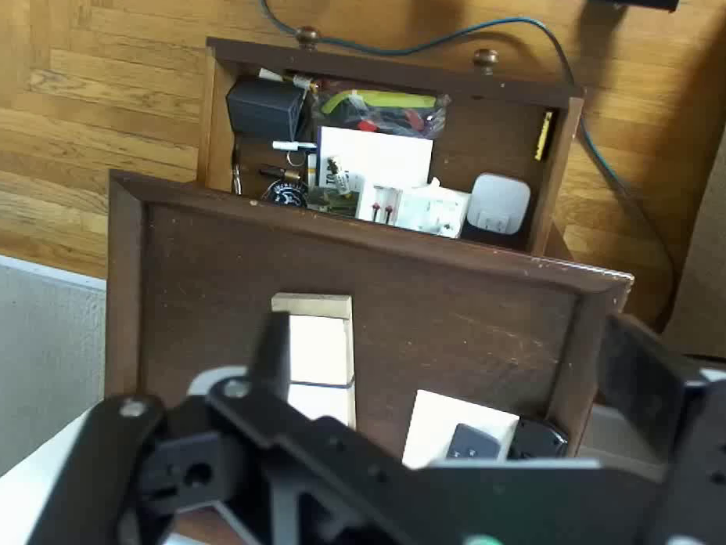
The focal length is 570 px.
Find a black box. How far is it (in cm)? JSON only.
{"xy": [262, 101], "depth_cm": 62.3}
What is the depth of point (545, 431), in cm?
54.4
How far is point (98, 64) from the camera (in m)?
1.30
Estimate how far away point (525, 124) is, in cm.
59.6
